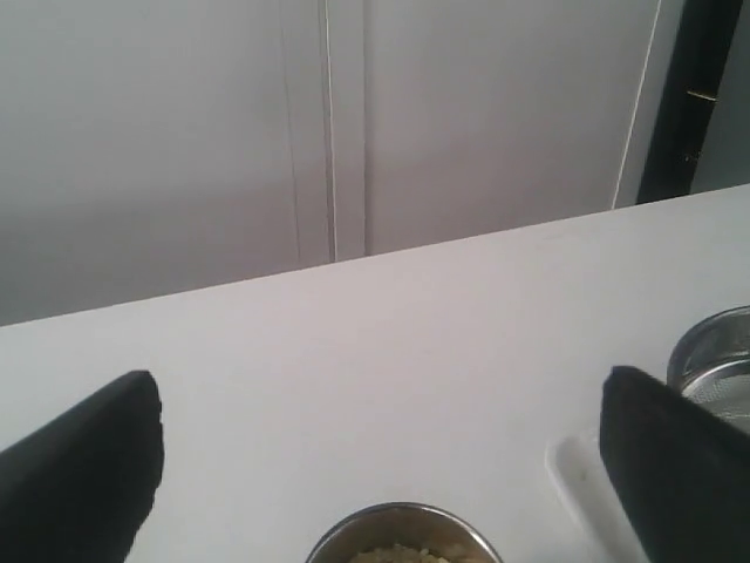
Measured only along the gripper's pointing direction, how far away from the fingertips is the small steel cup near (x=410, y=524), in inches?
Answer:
2.4in
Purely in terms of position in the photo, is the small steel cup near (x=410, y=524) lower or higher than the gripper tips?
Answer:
lower
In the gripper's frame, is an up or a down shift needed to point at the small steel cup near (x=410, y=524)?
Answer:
down
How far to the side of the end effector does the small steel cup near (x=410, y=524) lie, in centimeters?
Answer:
1.2cm to the right
